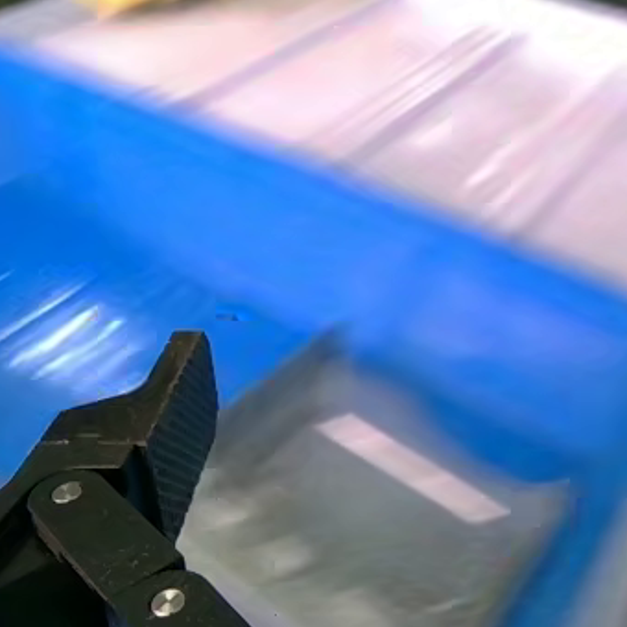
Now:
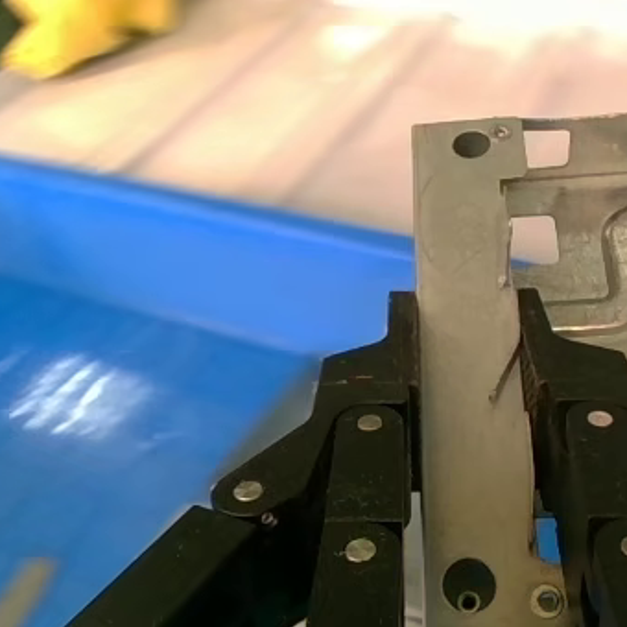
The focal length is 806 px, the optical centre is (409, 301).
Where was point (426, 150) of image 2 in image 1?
moved
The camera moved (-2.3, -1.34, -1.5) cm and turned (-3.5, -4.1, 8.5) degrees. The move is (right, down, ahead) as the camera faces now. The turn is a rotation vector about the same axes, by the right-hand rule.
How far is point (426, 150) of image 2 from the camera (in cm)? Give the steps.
Match in image 1: it moved, so can't triangulate
Depth by eye ≈ 18.2 cm
